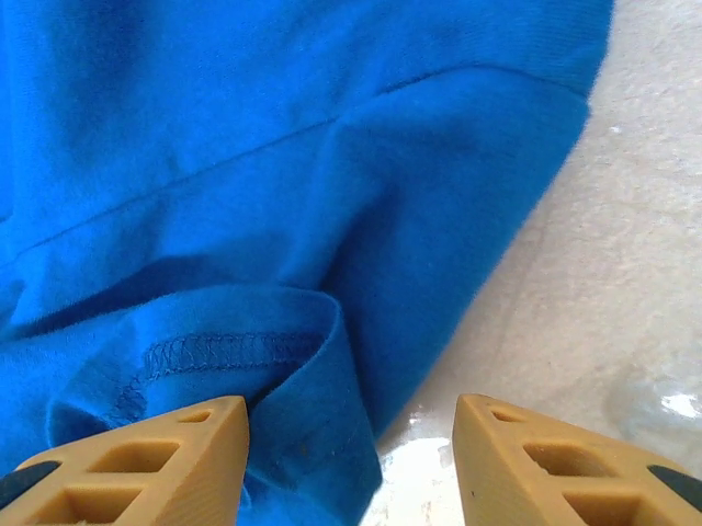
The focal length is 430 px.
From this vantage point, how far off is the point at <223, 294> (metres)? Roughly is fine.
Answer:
0.10 metres
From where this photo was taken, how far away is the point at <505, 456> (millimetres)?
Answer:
67 millimetres
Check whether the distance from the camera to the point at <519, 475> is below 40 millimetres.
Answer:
no
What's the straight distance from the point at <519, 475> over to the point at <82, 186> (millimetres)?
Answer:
132 millimetres
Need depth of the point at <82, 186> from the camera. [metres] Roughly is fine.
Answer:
0.13 metres
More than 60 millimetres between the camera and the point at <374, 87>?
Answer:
yes
